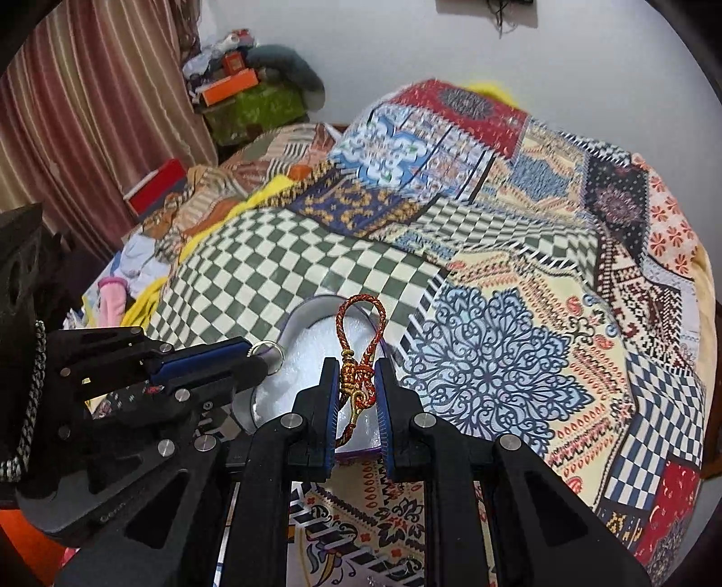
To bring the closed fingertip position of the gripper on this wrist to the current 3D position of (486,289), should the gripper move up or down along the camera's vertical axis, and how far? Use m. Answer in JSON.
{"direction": "up", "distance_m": 0.043}

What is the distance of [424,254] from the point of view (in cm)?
22.0

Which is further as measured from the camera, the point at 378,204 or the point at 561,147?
the point at 561,147

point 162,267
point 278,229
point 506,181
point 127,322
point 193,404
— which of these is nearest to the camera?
point 193,404

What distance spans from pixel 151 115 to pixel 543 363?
189.6cm

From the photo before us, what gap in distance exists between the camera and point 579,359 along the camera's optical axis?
0.455 ft

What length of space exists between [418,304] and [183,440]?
0.158 m

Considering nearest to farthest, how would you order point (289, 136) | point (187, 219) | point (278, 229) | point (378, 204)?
1. point (278, 229)
2. point (378, 204)
3. point (187, 219)
4. point (289, 136)

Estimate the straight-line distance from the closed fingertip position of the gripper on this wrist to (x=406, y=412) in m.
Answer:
0.049

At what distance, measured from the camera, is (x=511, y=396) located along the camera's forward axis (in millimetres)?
144

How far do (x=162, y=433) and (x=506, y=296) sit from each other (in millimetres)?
216

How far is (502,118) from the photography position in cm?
39.5

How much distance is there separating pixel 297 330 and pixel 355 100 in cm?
149.5

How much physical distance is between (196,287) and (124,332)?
0.107 meters

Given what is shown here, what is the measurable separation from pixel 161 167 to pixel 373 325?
46.43 inches

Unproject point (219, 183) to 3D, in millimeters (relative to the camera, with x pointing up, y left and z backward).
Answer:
(357, 411, -747)

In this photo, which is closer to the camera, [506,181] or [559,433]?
[559,433]

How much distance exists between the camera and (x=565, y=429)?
0.107 m

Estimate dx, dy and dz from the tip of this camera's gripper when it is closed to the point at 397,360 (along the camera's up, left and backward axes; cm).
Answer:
(-0.3, -2.8, -4.7)

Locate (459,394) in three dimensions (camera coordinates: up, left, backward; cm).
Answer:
(-5.9, -6.6, -15.5)

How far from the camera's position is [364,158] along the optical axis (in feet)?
1.155

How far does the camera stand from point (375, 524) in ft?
0.332

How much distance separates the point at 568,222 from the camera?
254 mm

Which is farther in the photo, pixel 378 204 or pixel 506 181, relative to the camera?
pixel 506 181

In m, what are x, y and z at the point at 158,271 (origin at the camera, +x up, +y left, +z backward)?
(0.066, 0.472, -0.558)

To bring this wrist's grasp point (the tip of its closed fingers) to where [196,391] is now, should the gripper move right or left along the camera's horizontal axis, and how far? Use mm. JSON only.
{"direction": "left", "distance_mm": 70}

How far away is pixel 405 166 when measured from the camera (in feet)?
1.167
